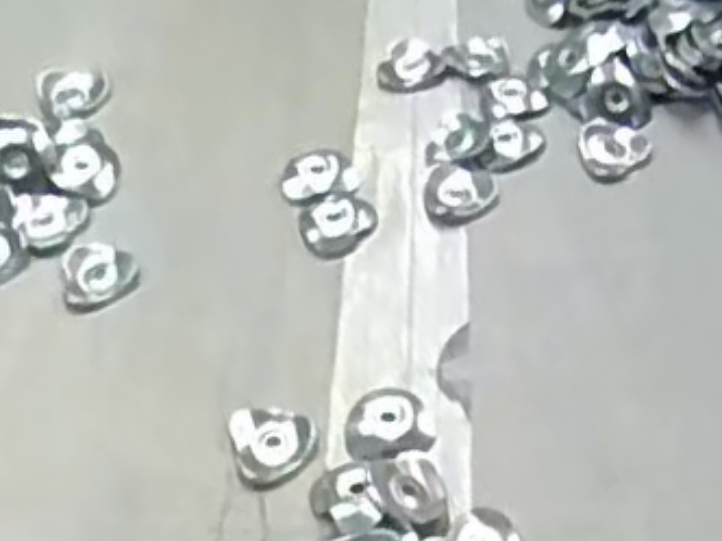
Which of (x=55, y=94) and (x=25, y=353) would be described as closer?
(x=25, y=353)

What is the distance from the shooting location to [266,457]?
55.0 centimetres

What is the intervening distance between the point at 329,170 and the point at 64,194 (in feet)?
0.430

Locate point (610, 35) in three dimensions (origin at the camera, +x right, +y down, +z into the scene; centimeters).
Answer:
(13.3, -12.6, 69.7)

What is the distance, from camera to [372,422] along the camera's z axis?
0.561 m

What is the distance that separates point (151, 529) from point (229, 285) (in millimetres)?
130

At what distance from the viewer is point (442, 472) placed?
0.545 metres

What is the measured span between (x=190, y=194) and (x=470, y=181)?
0.456ft

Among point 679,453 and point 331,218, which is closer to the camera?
point 679,453

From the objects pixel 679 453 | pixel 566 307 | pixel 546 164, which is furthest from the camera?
pixel 546 164

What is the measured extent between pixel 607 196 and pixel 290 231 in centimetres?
15.6

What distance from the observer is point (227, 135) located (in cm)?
69.1

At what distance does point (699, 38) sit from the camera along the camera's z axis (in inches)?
26.80

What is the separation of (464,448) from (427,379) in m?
0.040

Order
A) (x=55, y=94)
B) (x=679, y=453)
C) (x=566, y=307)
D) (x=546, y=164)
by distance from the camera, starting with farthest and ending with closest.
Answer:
(x=55, y=94), (x=546, y=164), (x=566, y=307), (x=679, y=453)

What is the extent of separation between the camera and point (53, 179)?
672mm

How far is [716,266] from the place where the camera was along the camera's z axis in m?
0.599

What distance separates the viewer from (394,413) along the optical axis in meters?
0.561

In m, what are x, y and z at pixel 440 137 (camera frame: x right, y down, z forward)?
(0.041, -0.067, 0.670)

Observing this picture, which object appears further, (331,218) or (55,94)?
(55,94)

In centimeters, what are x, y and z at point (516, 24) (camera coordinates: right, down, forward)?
(8.7, -13.7, 73.2)

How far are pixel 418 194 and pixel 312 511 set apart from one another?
18.2cm

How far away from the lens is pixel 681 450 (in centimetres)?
53.8
